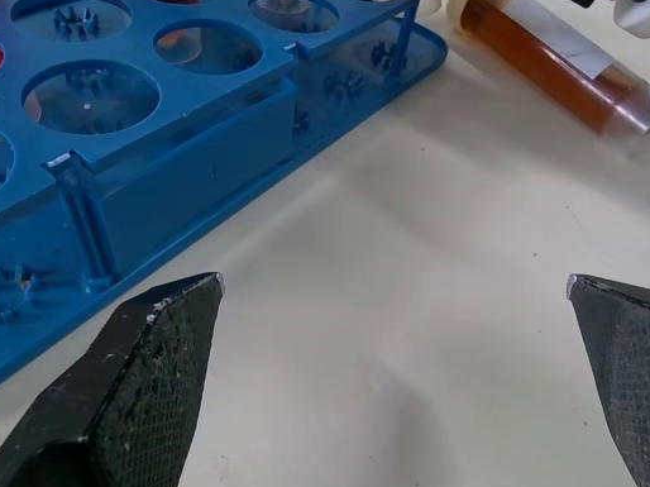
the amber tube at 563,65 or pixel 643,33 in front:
pixel 643,33
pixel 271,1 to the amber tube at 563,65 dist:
13.3 centimetres
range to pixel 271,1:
17.1 centimetres
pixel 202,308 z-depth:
9.3 centimetres
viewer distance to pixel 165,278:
14.7 centimetres
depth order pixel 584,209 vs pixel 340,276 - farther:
pixel 584,209
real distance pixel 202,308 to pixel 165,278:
5.9 centimetres
